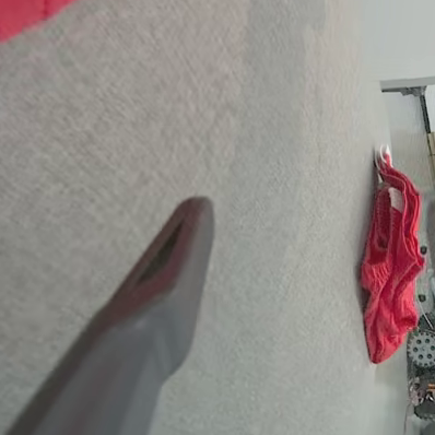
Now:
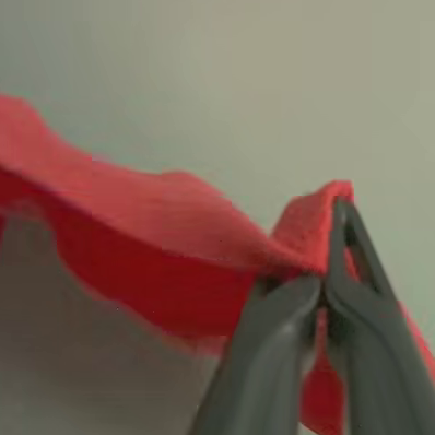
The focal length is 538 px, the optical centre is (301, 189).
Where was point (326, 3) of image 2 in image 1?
out of view
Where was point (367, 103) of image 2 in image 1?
out of view
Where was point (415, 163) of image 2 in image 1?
out of view
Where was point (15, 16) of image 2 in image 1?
out of view
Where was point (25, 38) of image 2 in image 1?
out of view
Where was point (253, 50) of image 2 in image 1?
out of view
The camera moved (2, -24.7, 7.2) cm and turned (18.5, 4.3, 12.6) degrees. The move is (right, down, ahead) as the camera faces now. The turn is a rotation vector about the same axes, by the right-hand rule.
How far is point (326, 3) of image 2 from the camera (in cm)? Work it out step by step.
Match in image 1: out of view, so can't triangulate
Depth by eye ≈ 52.5 cm
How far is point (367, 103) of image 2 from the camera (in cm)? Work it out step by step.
Match in image 1: out of view, so can't triangulate
Depth by eye ≈ 59.8 cm
